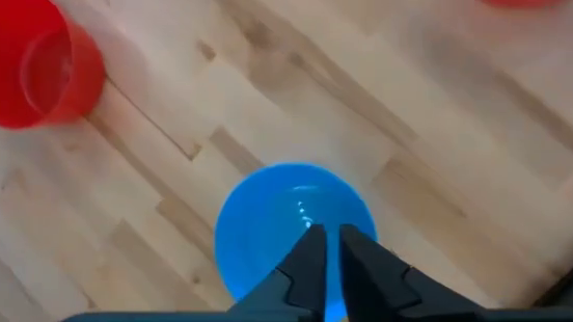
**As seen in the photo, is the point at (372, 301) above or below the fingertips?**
below

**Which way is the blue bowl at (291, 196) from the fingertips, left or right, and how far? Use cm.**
left: 2.4 cm

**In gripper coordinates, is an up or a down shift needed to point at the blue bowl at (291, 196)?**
down

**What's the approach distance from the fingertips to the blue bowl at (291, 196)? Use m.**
0.167 m

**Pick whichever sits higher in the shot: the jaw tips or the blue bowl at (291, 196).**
the blue bowl at (291, 196)

